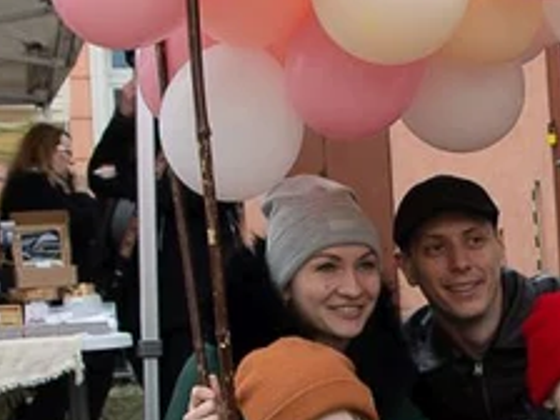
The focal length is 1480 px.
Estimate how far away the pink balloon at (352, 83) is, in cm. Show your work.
Edge pixels: (284, 63), (404, 113)
Actual span: about 22.4 cm
Span in pixels = sqrt((404 - 284)^2 + (113 - 63)^2) = 130 px
Depth = focal length * actual span / span in pixels = 1480 * 22.4 / 130 = 255.0 cm
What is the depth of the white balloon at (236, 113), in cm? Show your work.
Edge pixels: (231, 46), (231, 202)
Actual span: about 27.1 cm
Span in pixels = 202 - 46 = 156 px
Depth = focal length * actual span / span in pixels = 1480 * 27.1 / 156 = 257.1 cm
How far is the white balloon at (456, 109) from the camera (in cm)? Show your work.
Edge pixels: (406, 110), (523, 110)
Actual span: about 22.5 cm
Span in pixels = 523 - 406 = 117 px
Depth = focal length * actual span / span in pixels = 1480 * 22.5 / 117 = 284.6 cm
